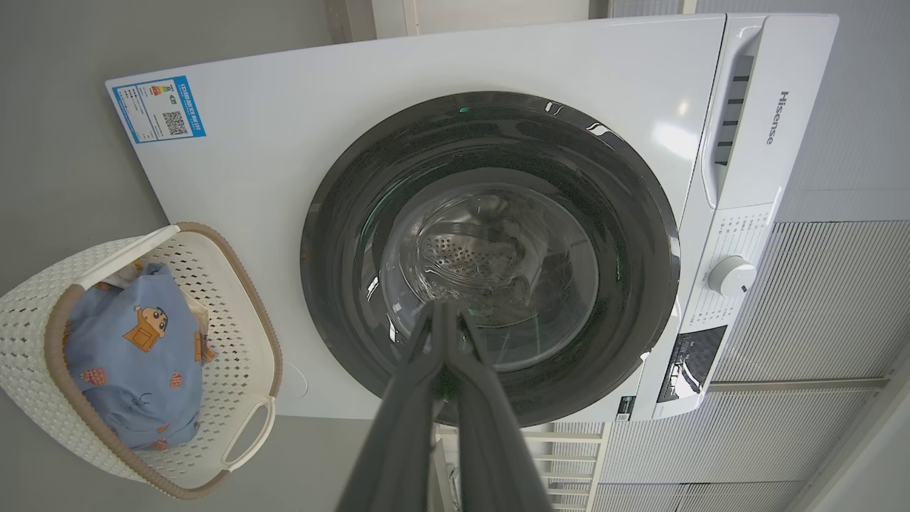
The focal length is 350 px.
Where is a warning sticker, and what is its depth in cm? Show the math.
Location: (156, 102)
Edge pixels: (153, 81), (163, 139)
Size in pixels = √((163 - 153)² + (139 - 81)²) = 59 px
Actual size ≈ 6.4 cm
Depth = focal length × actual size / size in pixels = 350 × 6.4 / 59 = 38.0 cm
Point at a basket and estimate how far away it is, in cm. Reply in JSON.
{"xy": [185, 470], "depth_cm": 39.7}
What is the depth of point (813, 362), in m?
1.59
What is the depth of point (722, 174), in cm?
37.9
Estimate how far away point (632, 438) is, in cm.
194.5
